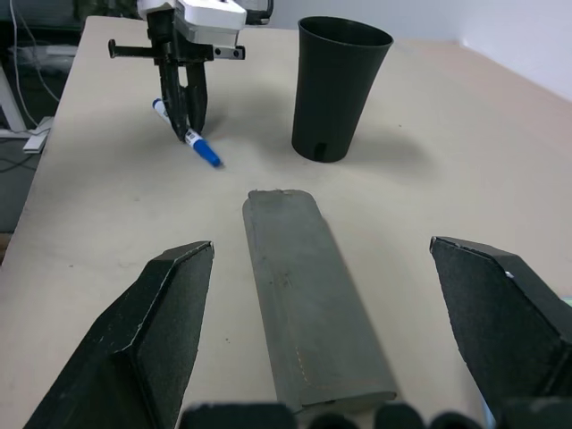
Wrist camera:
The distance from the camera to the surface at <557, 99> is 59 centimetres.
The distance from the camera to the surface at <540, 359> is 6 centimetres.
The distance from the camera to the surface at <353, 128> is 32 centimetres.
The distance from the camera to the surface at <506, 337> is 7 centimetres.
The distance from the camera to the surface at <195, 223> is 25 centimetres.
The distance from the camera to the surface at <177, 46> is 27 centimetres.
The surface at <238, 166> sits 31 centimetres from the camera.
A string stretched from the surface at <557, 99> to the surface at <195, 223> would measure 67 centimetres.
